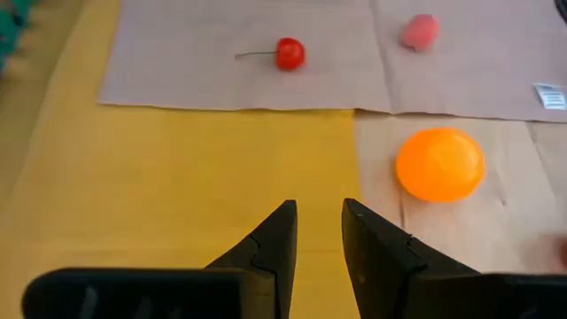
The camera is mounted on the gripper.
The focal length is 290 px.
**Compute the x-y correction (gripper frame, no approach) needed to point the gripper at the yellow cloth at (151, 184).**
Go 0.099 m left and 0.022 m down.

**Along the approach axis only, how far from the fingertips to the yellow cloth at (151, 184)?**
The yellow cloth at (151, 184) is 0.074 m ahead.

